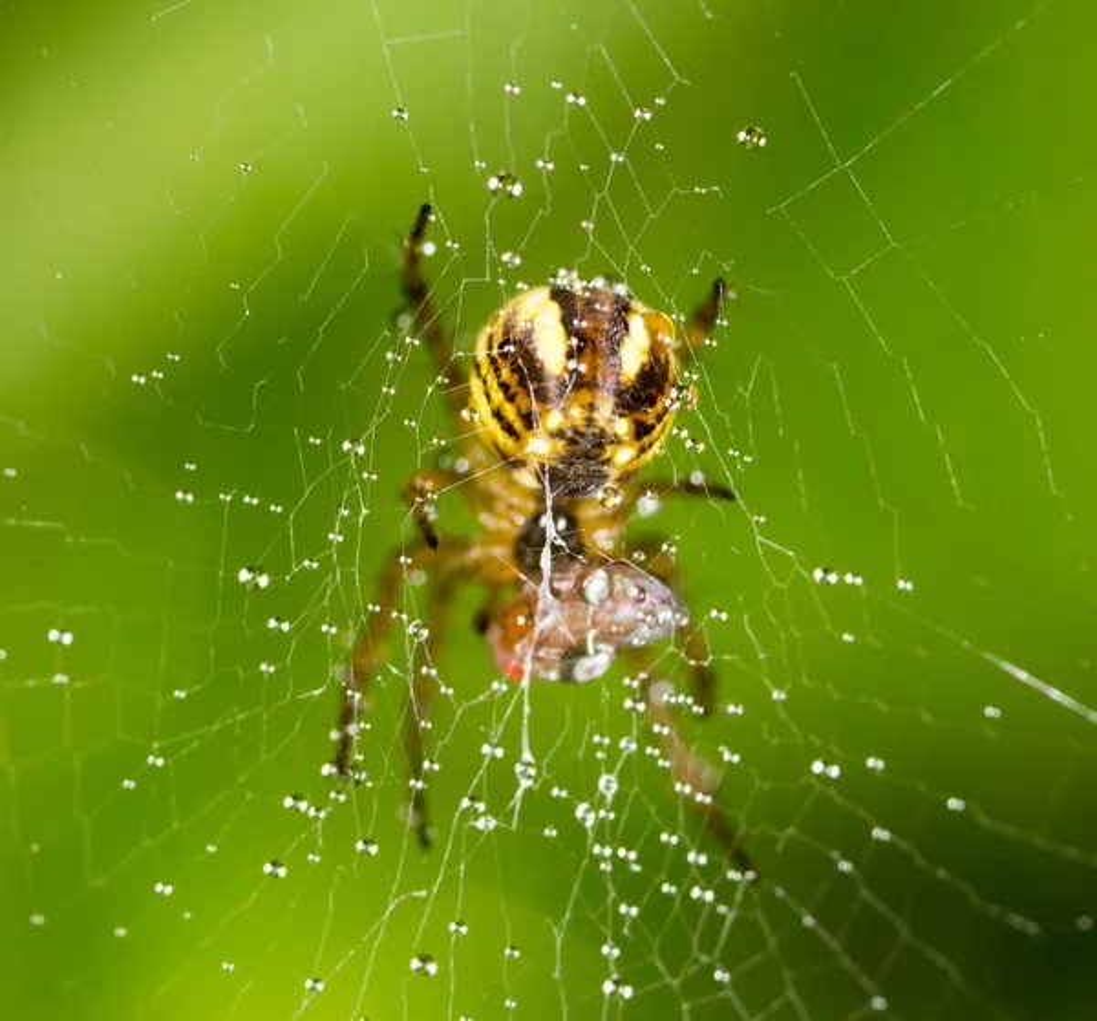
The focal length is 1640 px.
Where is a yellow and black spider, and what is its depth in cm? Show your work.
Position in the image: (549, 513)
Endpoints: (428, 842), (560, 282)
Apparent span = √((560 - 428)² + (842 - 282)²) = 575 px
Actual span ≈ 1.0 cm
Distance = focal length × actual span / apparent span = 1640 × 1.0 / 575 = 2.9 cm
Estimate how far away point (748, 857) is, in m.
0.033
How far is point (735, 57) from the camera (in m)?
0.030
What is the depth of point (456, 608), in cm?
3.3
